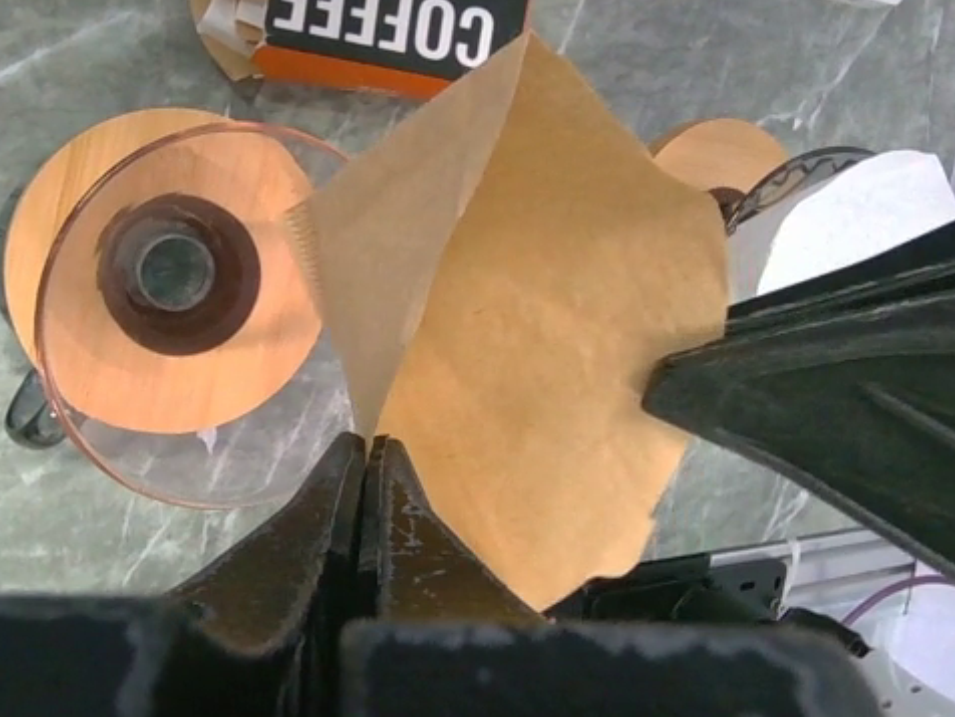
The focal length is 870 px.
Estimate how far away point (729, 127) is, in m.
0.383
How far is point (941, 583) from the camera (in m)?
0.776
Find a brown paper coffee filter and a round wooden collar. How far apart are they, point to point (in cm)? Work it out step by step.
Brown paper coffee filter: pixel (514, 254), depth ≈ 15.3 cm
Round wooden collar: pixel (159, 364), depth ≈ 32.1 cm
Difference in the image plane ≈ 11.3 cm
Depth difference = 32.1 - 15.3 = 16.8 cm
Straight-line distance = sqrt(difference in the image plane^2 + depth difference^2) = sqrt(11.3^2 + 16.8^2) = 20.2 cm
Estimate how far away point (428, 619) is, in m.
0.074
